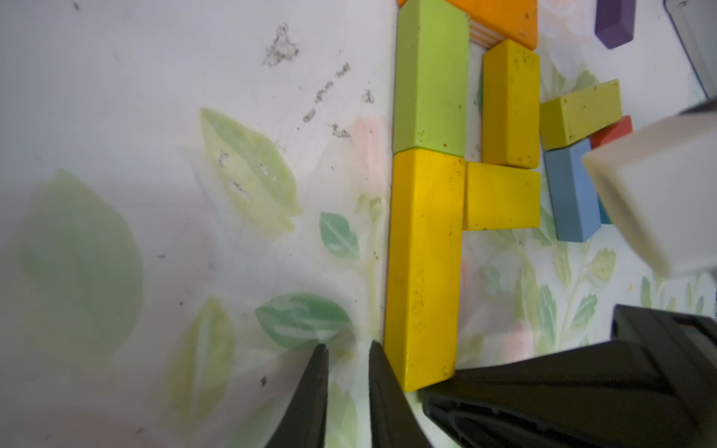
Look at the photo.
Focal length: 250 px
nearer item, the point at [176, 99] vs the point at [330, 137]: The point at [176, 99]
less depth (the yellow stem block seen at [423, 267] vs the point at [485, 61]): The yellow stem block seen at [423, 267]
lens-to-point at [140, 422] distance: 7.2cm
estimated 3D distance, the point at [140, 422] to the yellow stem block seen at [423, 267]: 10.1cm
3D dist the point at [330, 137] to the point at [431, 165]: 4.2cm
sensor-to-point at [591, 392] distance: 8.5cm
farther one between the point at [431, 165] and the point at [139, 382]: The point at [431, 165]
3D distance between the point at [591, 392] and the point at [139, 382]: 14.3cm
